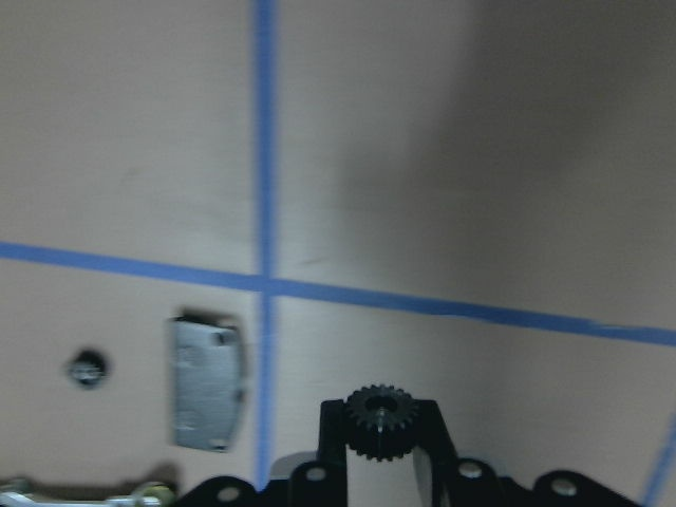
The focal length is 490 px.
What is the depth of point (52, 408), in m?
0.310
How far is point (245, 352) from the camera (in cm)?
28.3
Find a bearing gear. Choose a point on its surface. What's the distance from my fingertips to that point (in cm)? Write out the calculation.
Where the fingertips would meet: at (378, 431), depth: about 16.0 cm
Bearing gear: at (381, 412), depth: about 14.5 cm
Forward = object depth - fingertip depth = 14.5 - 16.0 = -1.5 cm
Right of the fingertips: about 0.0 cm
Down from the fingertips: about -1.1 cm
Distance = sqrt(forward^2 + right^2 + down^2) = sqrt((-1.5)^2 + 0.0^2 + (-1.1)^2) = 1.9 cm
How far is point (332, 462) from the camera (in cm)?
12.0
